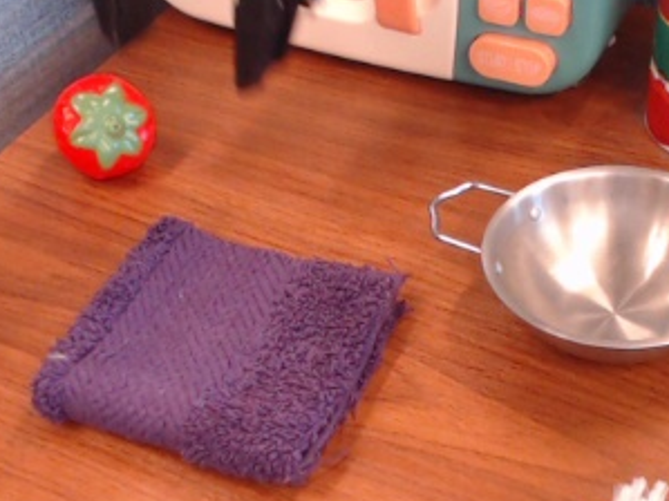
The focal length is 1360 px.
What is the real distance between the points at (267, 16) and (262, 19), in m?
0.002
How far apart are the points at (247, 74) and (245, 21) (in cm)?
2.2
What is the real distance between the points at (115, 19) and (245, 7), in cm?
6.0
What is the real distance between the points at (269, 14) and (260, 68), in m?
0.02
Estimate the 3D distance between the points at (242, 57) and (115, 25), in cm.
5.5
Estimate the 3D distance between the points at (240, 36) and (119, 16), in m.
0.05
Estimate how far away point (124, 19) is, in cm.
51.1
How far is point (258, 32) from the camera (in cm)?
48.1
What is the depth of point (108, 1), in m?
0.50
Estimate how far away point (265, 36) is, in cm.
48.2
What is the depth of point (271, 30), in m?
0.48
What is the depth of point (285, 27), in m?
0.50
